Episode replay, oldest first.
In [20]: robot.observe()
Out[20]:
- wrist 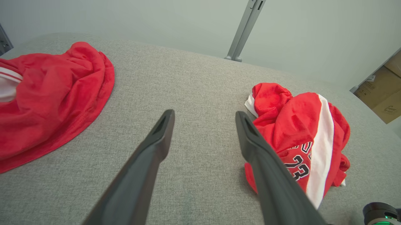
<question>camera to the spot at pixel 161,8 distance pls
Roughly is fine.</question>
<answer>530 mm.</answer>
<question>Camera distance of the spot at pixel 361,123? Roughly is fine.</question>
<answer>384 mm.</answer>
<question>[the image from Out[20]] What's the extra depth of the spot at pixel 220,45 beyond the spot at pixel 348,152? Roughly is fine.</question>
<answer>383 mm.</answer>
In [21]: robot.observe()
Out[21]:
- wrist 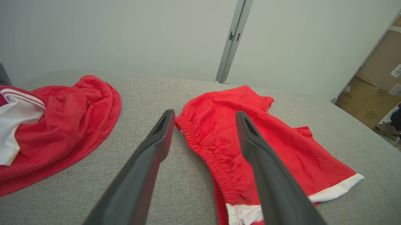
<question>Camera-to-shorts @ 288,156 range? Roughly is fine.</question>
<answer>274 mm.</answer>
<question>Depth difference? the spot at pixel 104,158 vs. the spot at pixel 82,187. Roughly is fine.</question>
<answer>31 mm.</answer>
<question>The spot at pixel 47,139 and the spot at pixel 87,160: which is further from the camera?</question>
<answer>The spot at pixel 87,160.</answer>
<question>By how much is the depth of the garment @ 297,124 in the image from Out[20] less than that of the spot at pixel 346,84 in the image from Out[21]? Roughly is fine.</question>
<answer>815 mm.</answer>
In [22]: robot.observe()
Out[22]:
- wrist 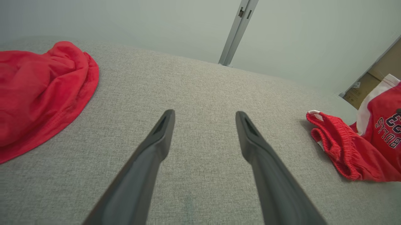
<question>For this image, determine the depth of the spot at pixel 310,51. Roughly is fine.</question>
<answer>757 mm.</answer>
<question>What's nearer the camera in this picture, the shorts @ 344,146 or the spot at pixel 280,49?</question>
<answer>The shorts @ 344,146.</answer>
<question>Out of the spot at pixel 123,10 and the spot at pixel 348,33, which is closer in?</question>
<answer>The spot at pixel 123,10.</answer>
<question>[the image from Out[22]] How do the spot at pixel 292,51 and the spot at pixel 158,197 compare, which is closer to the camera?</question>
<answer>The spot at pixel 158,197.</answer>
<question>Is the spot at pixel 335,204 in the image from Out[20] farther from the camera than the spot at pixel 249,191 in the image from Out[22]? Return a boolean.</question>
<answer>True</answer>
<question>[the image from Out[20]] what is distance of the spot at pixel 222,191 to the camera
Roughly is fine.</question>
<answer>187 mm.</answer>
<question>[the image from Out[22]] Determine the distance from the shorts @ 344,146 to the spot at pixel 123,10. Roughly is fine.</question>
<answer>682 mm.</answer>
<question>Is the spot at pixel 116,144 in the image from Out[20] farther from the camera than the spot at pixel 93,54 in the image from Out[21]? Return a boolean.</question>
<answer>False</answer>
